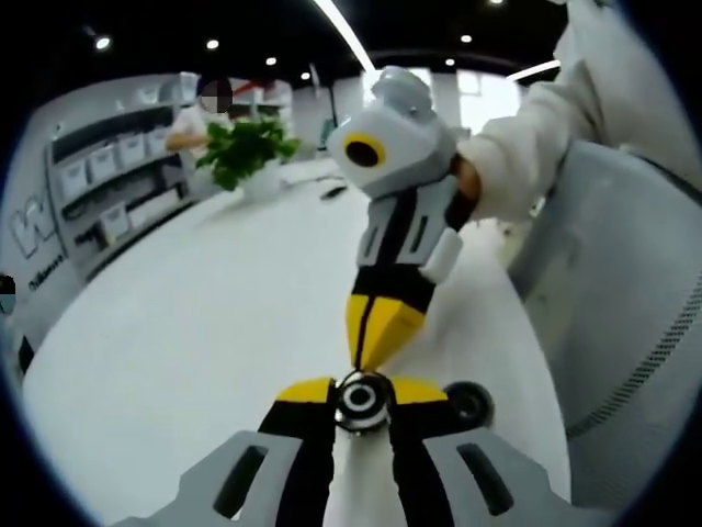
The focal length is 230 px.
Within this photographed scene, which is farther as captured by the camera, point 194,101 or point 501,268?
point 194,101

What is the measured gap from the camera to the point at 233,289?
0.287 m

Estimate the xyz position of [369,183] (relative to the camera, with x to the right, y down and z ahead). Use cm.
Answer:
(0.9, -6.3, 16.7)

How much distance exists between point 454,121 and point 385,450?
5290mm

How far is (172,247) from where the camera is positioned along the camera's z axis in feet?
1.606

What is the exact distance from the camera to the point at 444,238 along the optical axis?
125 mm

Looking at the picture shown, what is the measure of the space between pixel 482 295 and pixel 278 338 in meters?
0.212

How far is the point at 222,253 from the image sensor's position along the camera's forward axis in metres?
0.395

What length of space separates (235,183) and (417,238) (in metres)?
0.713

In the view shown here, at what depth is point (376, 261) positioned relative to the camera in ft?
0.524

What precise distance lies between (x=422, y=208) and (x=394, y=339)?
0.279 feet

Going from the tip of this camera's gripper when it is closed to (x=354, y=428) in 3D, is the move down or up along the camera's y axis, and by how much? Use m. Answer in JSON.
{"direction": "down", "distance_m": 0.038}

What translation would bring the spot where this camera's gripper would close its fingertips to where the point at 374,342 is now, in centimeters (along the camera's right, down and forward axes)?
(0.7, -1.7, 1.3)

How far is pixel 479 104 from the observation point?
11.449 ft

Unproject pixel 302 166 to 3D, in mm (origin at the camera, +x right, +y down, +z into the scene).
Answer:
(-364, -682, 1427)

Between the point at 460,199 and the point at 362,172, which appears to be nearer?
the point at 460,199

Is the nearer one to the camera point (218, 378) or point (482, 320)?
point (218, 378)

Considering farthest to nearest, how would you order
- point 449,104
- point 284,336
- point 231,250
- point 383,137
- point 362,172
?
point 449,104 → point 231,250 → point 284,336 → point 362,172 → point 383,137

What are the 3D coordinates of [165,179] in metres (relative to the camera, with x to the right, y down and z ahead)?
(-2.235, -1.040, 1.896)

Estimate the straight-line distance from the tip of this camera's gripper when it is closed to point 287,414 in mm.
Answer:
52

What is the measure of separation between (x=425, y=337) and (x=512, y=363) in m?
0.082

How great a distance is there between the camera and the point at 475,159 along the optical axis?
0.158 m

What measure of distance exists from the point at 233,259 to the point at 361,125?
1.087 ft

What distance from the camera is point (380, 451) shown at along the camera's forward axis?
0.113 meters

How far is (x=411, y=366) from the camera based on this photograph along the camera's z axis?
0.168 m

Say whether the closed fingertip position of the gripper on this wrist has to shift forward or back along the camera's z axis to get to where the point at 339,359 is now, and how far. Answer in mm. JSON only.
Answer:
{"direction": "forward", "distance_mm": 66}

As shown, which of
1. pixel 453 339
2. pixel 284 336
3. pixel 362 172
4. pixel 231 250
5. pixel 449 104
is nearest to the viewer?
pixel 362 172
